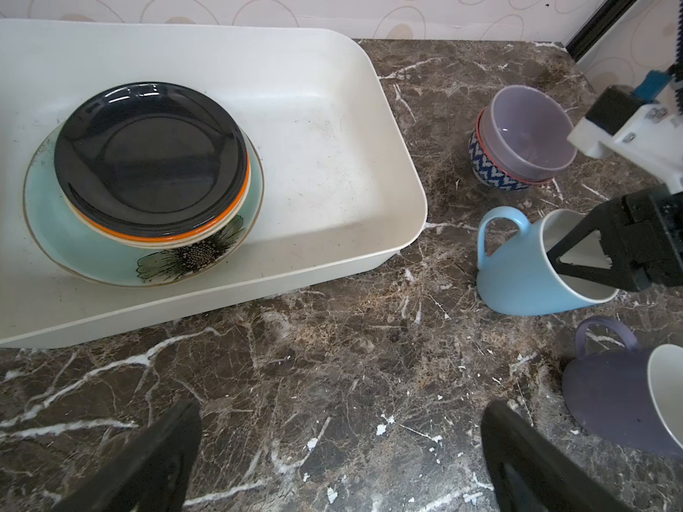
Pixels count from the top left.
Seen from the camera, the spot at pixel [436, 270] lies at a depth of 336 millimeters.
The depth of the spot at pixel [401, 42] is 471 millimeters.
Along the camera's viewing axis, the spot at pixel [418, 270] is 331 millimeters out.
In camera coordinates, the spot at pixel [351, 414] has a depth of 264 millimeters.
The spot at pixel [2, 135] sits 275 millimeters from the camera.
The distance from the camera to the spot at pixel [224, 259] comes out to 283 millimeters.
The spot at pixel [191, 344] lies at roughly 255 millimeters from the camera.
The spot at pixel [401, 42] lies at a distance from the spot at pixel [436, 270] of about 369 millimeters.
